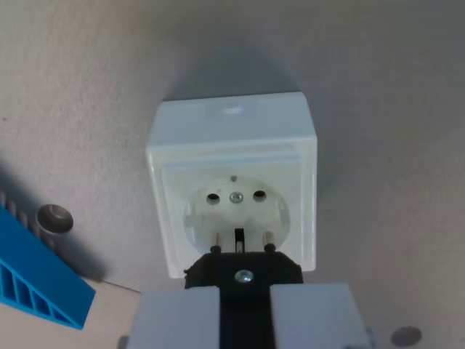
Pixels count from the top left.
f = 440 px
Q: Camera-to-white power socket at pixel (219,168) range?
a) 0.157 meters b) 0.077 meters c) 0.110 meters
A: a) 0.157 meters
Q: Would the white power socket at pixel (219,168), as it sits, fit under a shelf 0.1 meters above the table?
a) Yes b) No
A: a) Yes
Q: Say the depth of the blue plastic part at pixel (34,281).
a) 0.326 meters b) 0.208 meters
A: b) 0.208 meters
